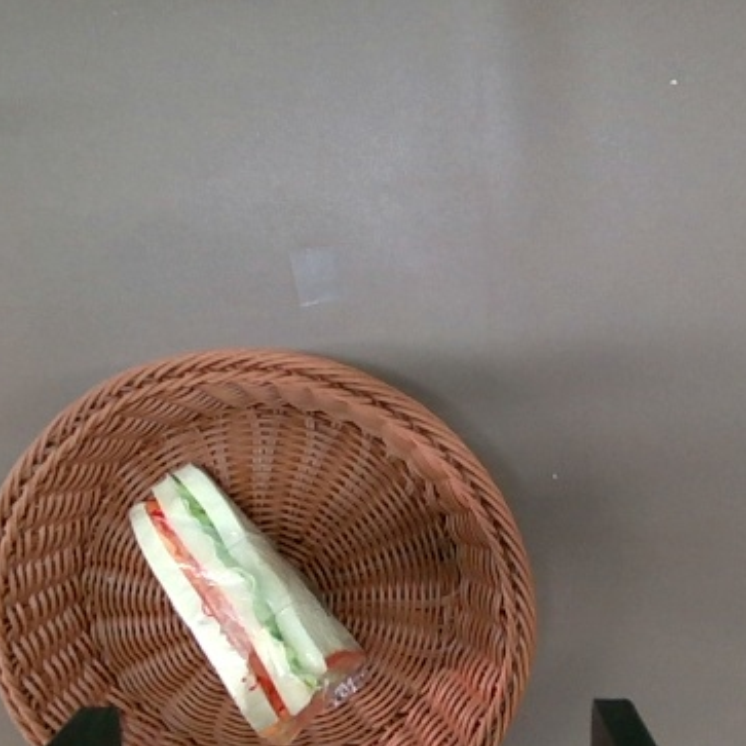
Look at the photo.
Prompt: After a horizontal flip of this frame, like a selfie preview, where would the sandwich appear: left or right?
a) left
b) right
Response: b) right

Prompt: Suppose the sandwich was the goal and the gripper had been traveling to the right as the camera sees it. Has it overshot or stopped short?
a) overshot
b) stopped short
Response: a) overshot

